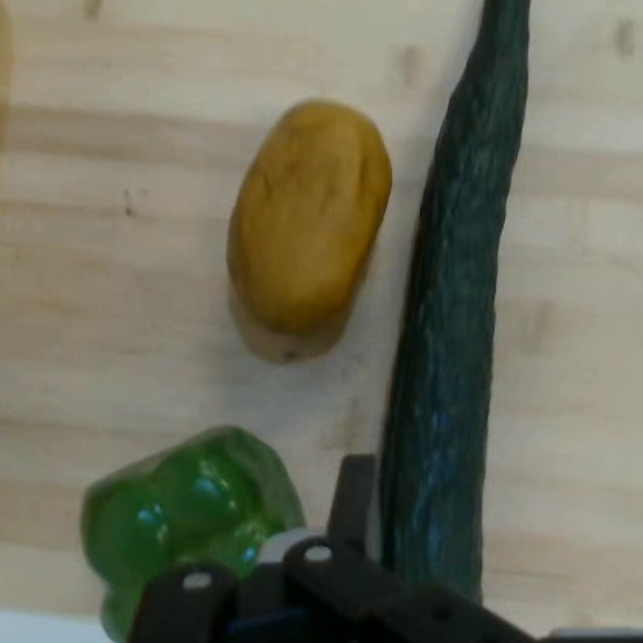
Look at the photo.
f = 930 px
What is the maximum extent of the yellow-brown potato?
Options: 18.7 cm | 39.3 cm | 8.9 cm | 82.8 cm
8.9 cm
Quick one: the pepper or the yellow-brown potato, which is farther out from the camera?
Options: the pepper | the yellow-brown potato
the yellow-brown potato
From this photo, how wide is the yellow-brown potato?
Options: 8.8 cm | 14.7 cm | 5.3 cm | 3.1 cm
5.3 cm
